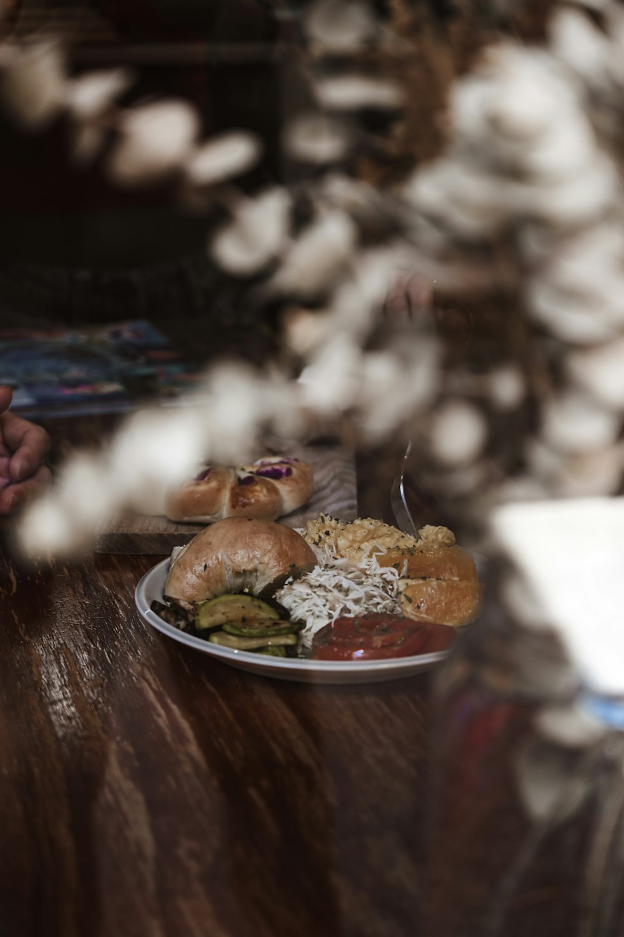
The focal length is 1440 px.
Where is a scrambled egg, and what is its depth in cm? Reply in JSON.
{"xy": [369, 537], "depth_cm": 116.7}
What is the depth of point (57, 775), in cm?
95.1
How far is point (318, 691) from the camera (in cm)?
102.3
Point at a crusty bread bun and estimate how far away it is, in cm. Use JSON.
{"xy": [238, 560], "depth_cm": 108.3}
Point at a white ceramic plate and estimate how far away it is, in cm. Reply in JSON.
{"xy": [277, 663], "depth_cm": 98.7}
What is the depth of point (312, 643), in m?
1.012
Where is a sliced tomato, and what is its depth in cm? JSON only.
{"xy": [379, 638], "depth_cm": 100.4}
